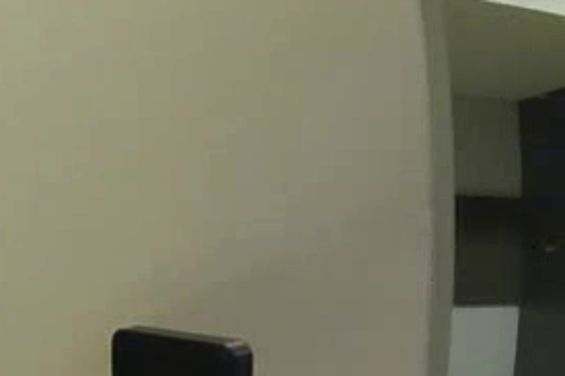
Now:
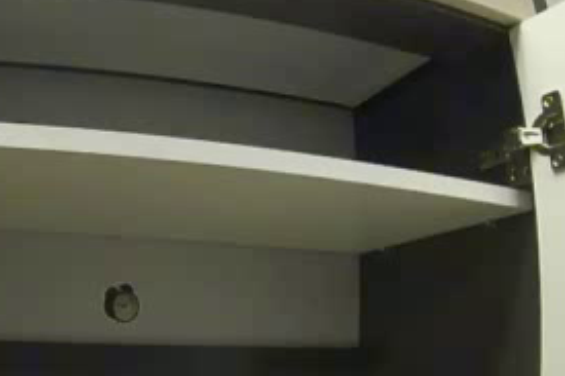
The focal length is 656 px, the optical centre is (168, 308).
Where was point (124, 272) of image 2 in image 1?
hidden
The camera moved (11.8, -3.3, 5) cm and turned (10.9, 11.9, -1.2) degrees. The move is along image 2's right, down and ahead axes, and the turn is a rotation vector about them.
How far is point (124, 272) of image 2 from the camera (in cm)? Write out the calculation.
Same point in image 1: hidden, so can't triangulate
Depth by eye ≈ 61.6 cm
